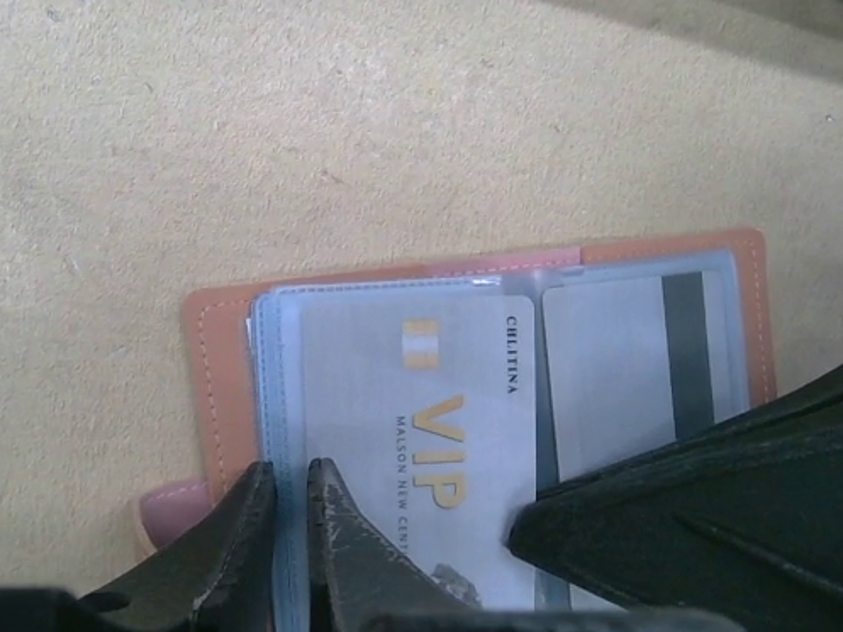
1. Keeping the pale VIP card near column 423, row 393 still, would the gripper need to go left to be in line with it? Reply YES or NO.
NO
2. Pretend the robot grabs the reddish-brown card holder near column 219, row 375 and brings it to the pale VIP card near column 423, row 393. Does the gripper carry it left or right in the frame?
right
